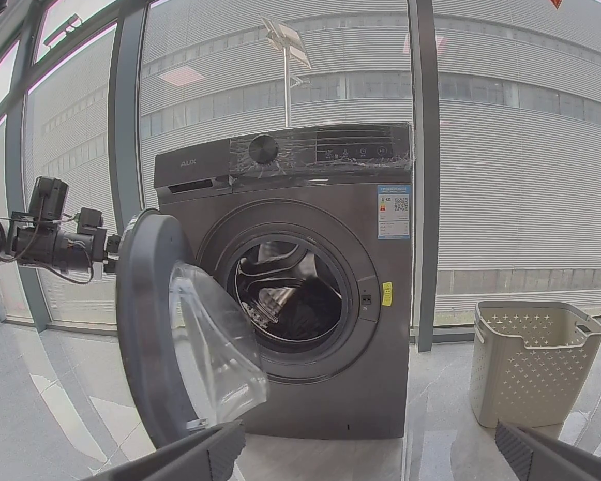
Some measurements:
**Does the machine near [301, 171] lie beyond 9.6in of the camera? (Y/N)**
Y.

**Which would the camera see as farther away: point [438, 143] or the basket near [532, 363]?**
Point [438, 143].

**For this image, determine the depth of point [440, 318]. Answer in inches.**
Approx. 43.7in.

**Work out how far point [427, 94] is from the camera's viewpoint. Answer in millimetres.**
Approx. 898mm.

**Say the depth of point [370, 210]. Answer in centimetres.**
Approx. 52.7cm.

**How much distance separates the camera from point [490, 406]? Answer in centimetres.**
Approx. 54.3cm.

